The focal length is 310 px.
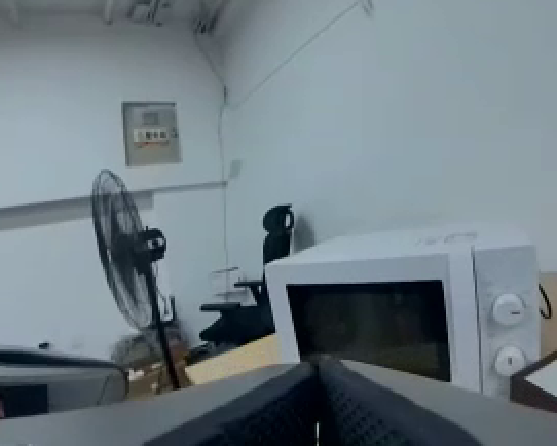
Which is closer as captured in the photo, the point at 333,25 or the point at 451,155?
the point at 451,155

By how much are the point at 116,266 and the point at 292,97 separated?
1.541m

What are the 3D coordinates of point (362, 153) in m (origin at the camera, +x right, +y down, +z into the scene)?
(0.460, -0.384, 1.641)

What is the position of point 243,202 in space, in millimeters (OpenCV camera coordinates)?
(-319, -184, 2837)

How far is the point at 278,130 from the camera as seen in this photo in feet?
7.509

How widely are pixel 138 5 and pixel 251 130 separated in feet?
5.285

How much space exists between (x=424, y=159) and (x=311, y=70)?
100.7 centimetres

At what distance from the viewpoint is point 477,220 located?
1155 millimetres

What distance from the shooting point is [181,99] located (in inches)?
111.66

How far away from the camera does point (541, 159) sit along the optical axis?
892 millimetres

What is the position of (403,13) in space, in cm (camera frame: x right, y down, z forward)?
(59.4, -102.9, 126.1)

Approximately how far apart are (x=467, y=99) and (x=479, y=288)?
1071mm

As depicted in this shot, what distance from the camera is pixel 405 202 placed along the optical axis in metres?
1.457

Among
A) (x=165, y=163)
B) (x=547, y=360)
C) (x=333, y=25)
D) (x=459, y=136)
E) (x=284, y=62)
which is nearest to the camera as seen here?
(x=547, y=360)

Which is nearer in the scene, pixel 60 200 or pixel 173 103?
pixel 60 200

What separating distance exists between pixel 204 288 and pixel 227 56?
2251 mm

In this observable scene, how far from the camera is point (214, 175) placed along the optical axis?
2987 mm

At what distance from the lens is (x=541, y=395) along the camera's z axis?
0.272m

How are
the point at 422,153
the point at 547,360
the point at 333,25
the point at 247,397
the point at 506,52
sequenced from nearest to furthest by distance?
the point at 247,397 → the point at 547,360 → the point at 506,52 → the point at 422,153 → the point at 333,25

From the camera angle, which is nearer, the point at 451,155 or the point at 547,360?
the point at 547,360

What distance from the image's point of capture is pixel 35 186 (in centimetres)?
223.0

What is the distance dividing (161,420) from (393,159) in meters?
1.572

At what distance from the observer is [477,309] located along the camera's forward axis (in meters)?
0.383
